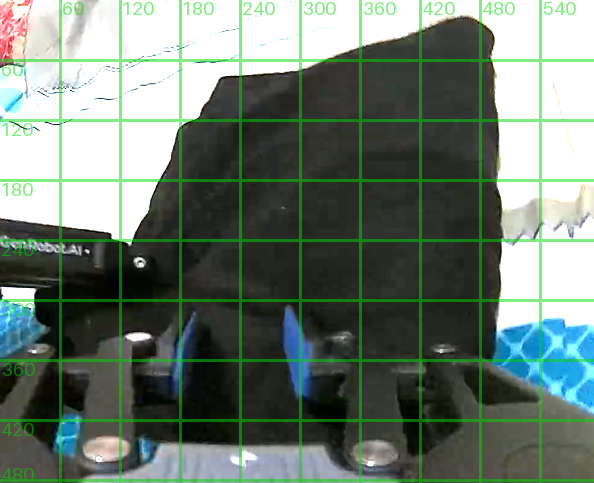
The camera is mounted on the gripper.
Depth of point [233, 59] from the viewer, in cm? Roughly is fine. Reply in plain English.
Estimated at 45 cm.

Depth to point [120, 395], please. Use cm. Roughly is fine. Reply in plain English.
Roughly 7 cm from the viewpoint.

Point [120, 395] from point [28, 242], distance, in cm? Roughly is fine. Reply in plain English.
~10 cm

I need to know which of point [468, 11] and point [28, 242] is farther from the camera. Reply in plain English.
Point [468, 11], I'd say.

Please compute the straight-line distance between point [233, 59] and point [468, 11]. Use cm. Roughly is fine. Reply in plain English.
Close to 25 cm.

